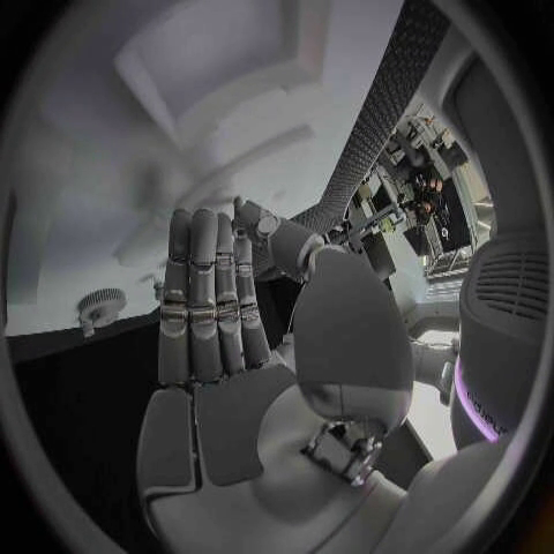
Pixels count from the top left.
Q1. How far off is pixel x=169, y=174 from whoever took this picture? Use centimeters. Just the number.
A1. 7.2

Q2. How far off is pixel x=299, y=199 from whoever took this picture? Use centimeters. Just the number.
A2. 20.1

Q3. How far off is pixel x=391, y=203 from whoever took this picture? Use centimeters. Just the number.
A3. 101.7

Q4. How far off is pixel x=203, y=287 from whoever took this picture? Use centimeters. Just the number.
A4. 8.4

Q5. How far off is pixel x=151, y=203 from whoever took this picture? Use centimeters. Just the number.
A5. 7.9

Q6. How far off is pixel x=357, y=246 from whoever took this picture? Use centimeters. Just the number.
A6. 117.5

